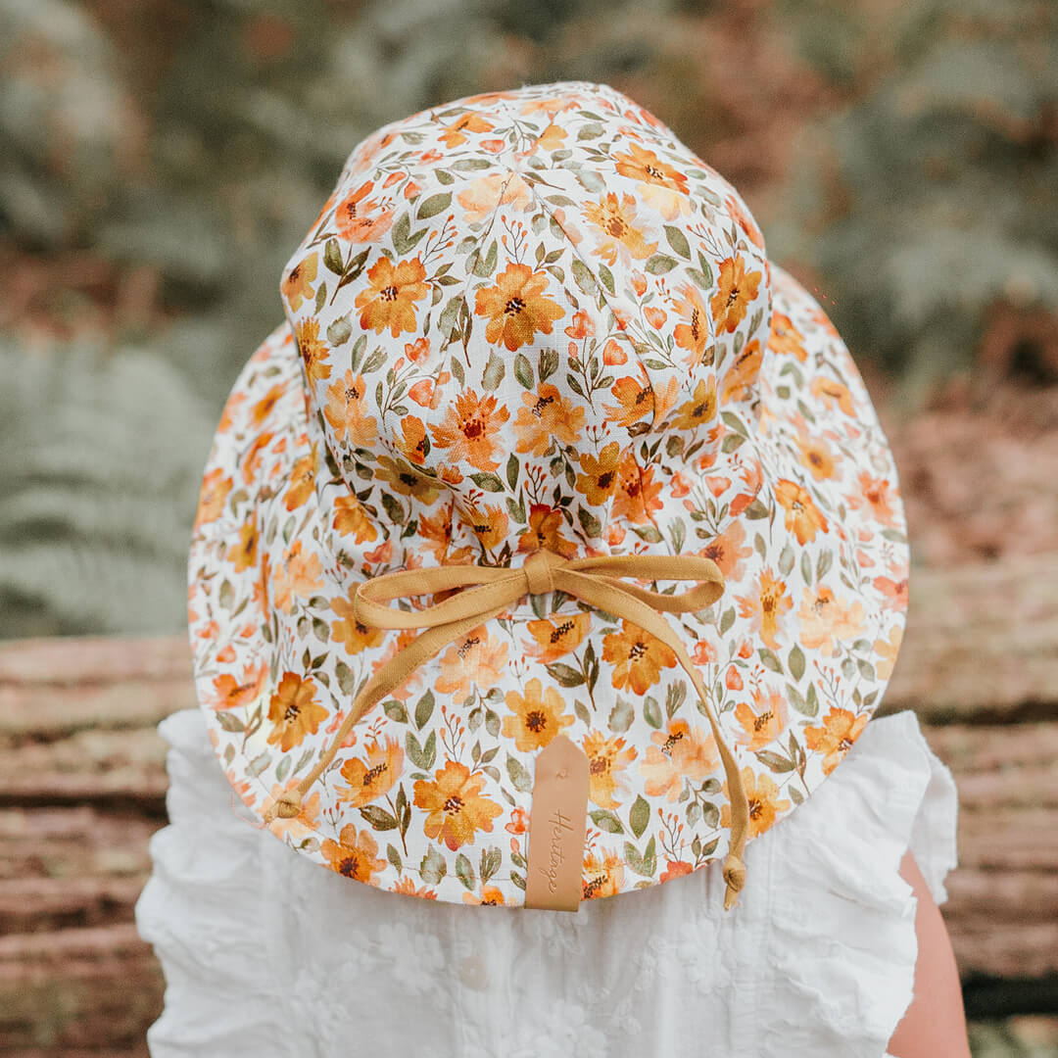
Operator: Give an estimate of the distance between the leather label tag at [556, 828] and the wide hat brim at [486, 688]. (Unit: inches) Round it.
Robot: Around 2in.
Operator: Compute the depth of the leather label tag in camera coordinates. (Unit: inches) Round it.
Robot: Around 23in.
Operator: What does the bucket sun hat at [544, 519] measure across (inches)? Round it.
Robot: Around 10in.
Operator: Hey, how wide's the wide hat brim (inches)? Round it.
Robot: Around 10in.
